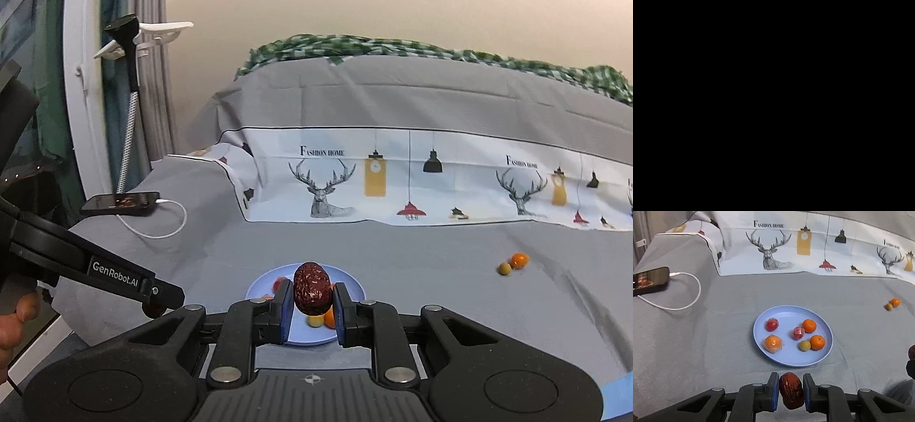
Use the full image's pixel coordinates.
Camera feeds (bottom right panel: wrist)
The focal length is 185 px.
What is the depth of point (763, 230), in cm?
66.2
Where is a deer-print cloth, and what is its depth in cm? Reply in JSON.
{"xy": [822, 249], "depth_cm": 75.5}
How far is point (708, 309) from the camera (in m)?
0.466
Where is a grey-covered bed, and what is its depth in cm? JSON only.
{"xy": [673, 340], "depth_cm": 28.6}
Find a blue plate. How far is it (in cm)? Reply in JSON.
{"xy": [772, 358], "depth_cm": 39.6}
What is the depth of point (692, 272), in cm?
39.4
